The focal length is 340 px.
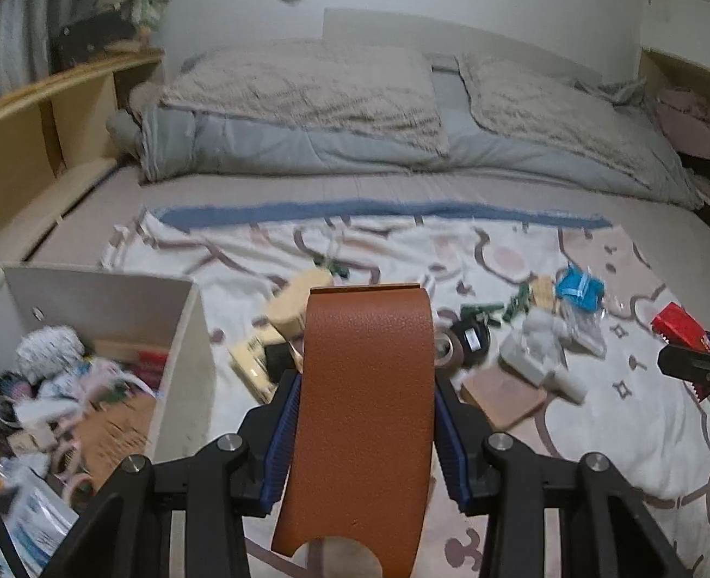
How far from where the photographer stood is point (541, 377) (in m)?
0.279

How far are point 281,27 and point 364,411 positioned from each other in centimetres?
117.2

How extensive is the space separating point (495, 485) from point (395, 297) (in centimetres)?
7.1

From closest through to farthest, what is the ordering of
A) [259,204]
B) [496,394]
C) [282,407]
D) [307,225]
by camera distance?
[282,407]
[496,394]
[307,225]
[259,204]

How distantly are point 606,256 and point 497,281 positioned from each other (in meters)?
0.281

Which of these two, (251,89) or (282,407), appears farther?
(251,89)

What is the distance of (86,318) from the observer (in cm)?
25.2

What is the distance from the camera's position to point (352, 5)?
792 mm

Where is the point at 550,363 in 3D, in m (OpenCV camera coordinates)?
(0.196, 0.074, 0.287)

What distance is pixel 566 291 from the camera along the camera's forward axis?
1.241 feet

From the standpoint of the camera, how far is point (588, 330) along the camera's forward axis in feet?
1.092

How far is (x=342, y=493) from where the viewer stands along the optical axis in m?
0.091

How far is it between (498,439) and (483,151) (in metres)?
0.824

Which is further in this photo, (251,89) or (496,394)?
(251,89)

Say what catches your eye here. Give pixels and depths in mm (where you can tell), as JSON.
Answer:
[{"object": "tape roll", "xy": [448, 348], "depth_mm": 305}, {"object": "red packet", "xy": [682, 327]}, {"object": "white box", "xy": [184, 335], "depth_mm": 200}]

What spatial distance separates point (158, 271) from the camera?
393mm

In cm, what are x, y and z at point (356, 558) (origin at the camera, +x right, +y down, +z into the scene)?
(0.0, 19.1, 18.1)

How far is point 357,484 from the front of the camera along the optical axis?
0.092m
